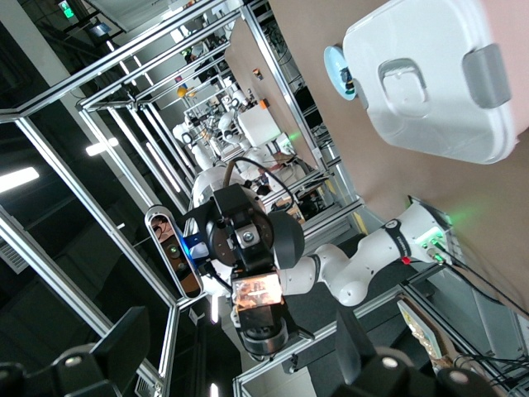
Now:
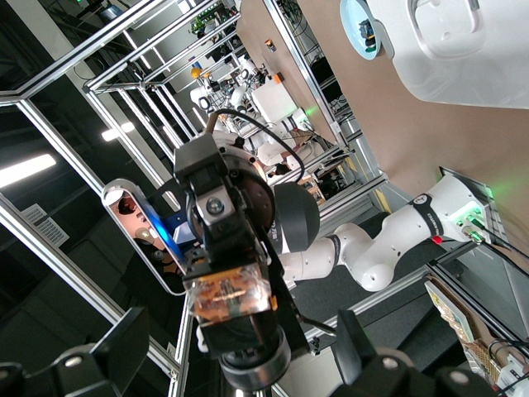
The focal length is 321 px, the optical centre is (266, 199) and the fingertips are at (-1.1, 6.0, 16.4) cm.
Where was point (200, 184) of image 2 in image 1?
[237, 221]
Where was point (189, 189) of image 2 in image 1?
[229, 224]
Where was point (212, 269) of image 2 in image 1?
[248, 275]
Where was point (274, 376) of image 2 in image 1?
[276, 347]
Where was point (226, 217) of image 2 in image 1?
[255, 243]
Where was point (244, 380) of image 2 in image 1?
[259, 347]
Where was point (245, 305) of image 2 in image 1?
[267, 299]
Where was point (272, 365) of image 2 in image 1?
[276, 340]
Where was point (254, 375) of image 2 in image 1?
[265, 345]
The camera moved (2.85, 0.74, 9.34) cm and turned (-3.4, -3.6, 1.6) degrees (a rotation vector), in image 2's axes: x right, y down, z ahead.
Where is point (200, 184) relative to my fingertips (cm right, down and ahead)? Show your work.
Same point in image 1: (237, 221)
Lens distortion: small
Without the rotation = (237, 221) rotated by (3.4, 3.6, -1.6) degrees = (258, 202)
Parallax in x = 258 - 200 = 58 px
Pixels from centre = 258 - 266 = -8 px
Depth = (focal length * move right - pixels from centre * move ahead) / parallax = (321 * 2.85 - (-8) * 9.34) / 58 = (914.85 - (-74.72)) / 58 = 989.57 / 58 = 17.1 cm
Right of the camera = (x - centre x) * depth / focal length = (200 - 266) * 17.1 / 321 = -3.5 cm
Down from the camera = (y - centre y) * depth / focal length = (184 - 199) * 17.1 / 321 = -0.8 cm
From the fingertips = (right, down, depth) - fingertips = (-3.5, -0.8, 17.1) - (-1.1, 6.0, 16.4) = (-2.4, -6.8, 0.7) cm
Would the fingertips close on that exact spot? no
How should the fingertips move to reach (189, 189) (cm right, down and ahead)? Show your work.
Same point in image 1: (229, 224)
Lens distortion: small
Without the rotation = (229, 224) rotated by (3.4, 3.6, -1.6) degrees = (250, 206)
Parallax in x = 250 - 189 = 61 px
Pixels from centre = 250 - 266 = -16 px
Depth = (focal length * move right - pixels from centre * move ahead) / parallax = (321 * 2.85 - (-16) * 9.34) / 61 = (914.85 - (-149.44)) / 61 = 1064.29 / 61 = 17.4 cm
Right of the camera = (x - centre x) * depth / focal length = (189 - 266) * 17.4 / 321 = -4.2 cm
Down from the camera = (y - centre y) * depth / focal length = (189 - 199) * 17.4 / 321 = -0.5 cm
From the fingertips = (right, down, depth) - fingertips = (-4.2, -0.5, 17.4) - (-1.1, 6.0, 16.4) = (-3.1, -6.5, 1.0) cm
Would the fingertips close on that exact spot? no
